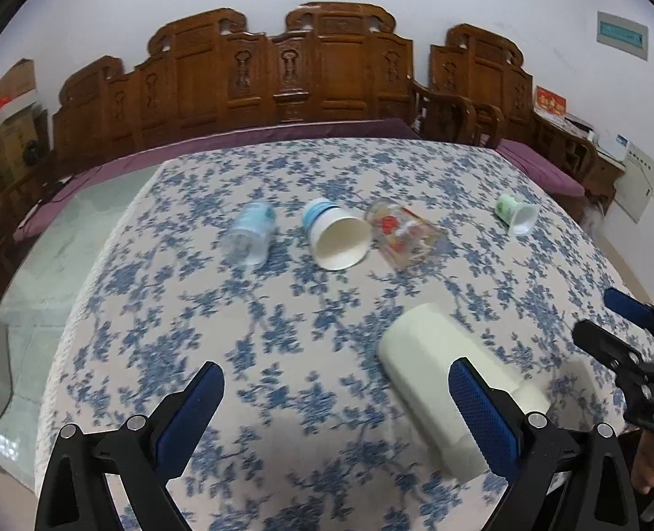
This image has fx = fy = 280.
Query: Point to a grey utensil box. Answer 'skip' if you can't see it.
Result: skip
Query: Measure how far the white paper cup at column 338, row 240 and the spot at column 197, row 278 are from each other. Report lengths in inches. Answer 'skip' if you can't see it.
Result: 7.3
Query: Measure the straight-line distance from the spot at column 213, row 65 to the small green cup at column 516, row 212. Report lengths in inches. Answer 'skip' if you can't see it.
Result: 54.4
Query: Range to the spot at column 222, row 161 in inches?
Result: 23.3
